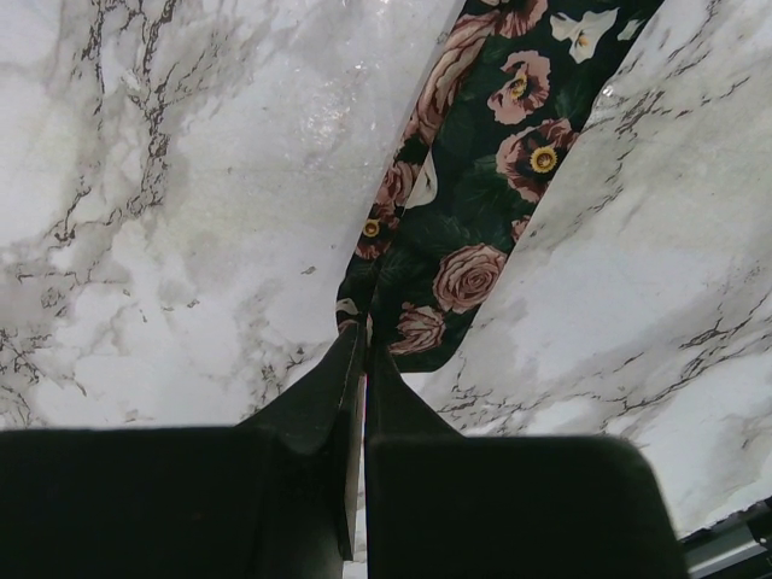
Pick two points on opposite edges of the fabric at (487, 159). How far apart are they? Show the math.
Real size ≈ 4.5 cm
Opposite edges: (411, 116), (545, 193)
Size in the image = √((545 - 411)² + (193 - 116)²) = 155 px
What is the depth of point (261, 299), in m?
0.189
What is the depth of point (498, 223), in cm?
13.1
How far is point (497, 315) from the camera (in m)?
0.180
